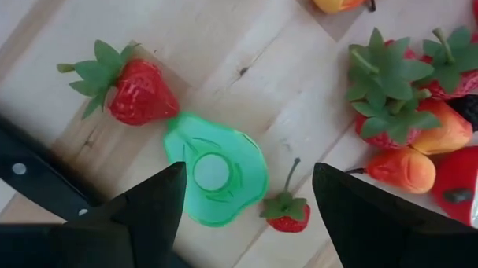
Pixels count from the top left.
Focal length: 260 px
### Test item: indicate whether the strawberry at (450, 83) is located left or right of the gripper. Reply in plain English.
The answer is right.

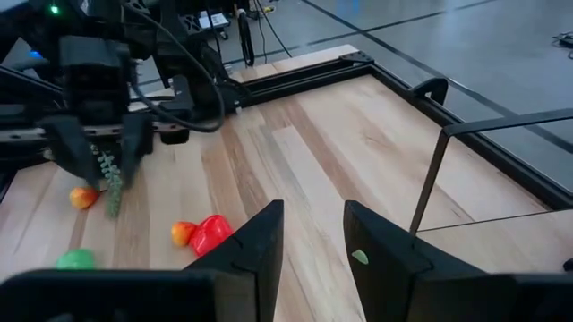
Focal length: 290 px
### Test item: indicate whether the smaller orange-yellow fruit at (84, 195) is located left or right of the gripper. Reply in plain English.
The answer is left.

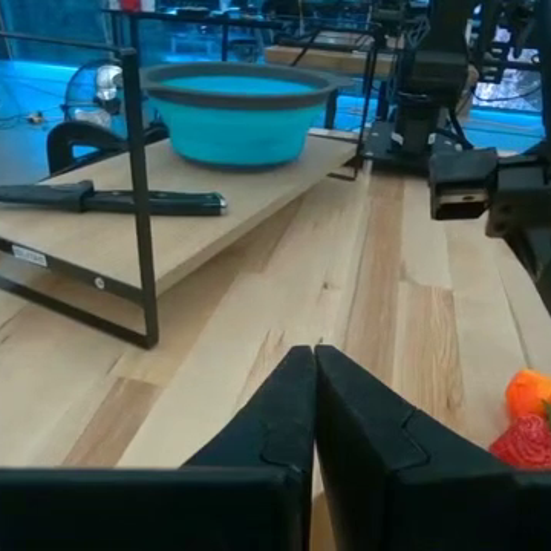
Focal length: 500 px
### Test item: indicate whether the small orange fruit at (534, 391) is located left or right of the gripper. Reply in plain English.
The answer is right.

